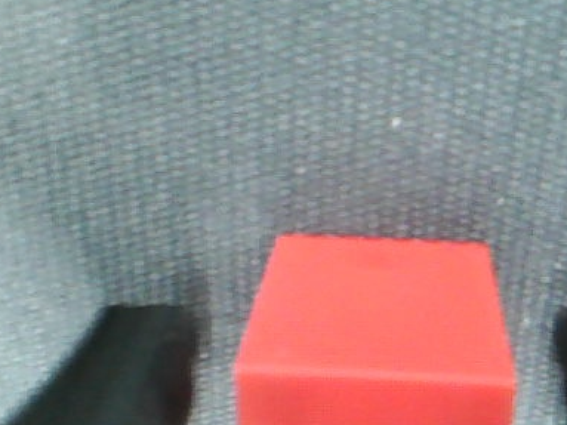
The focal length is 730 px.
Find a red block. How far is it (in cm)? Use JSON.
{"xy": [373, 370], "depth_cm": 8.8}
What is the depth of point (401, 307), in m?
0.099
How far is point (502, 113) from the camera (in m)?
0.109
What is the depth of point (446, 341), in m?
0.093
